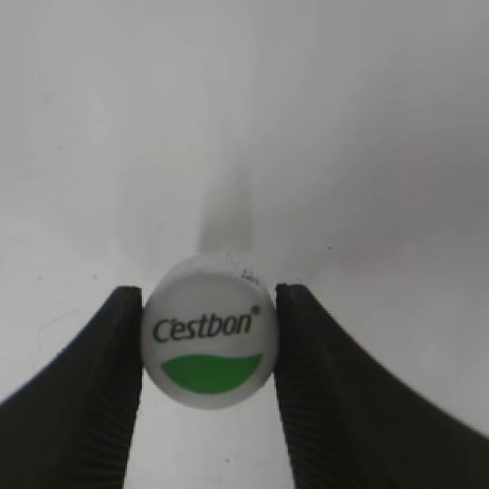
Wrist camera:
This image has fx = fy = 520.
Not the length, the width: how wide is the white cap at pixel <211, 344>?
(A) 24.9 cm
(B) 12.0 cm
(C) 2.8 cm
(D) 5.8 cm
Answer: (C)
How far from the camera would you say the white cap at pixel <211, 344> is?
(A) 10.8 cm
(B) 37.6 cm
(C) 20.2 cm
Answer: (A)
